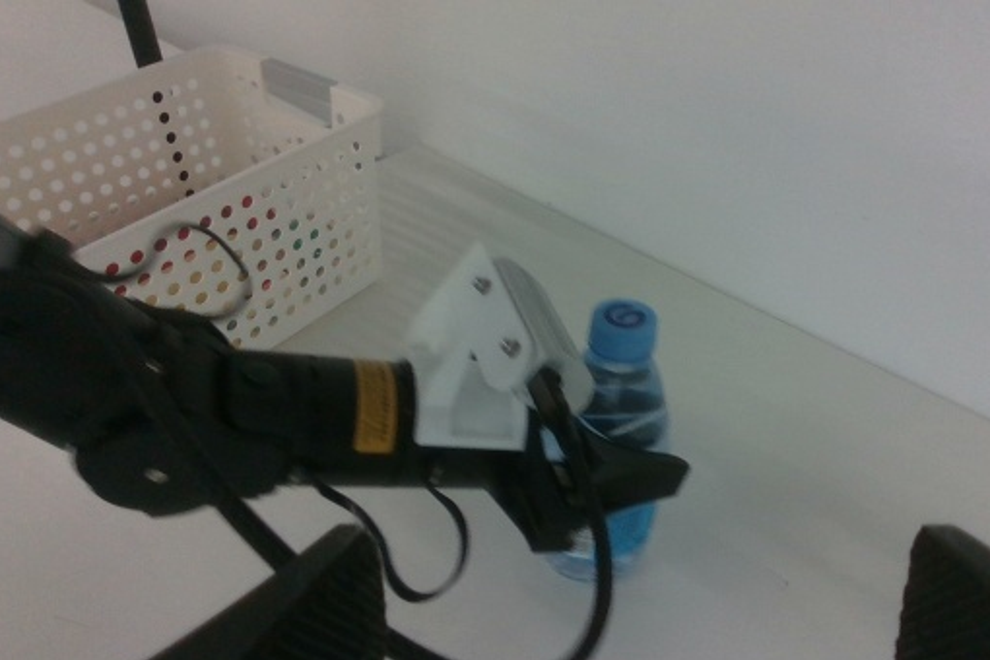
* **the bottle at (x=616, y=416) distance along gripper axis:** 0.254 metres.
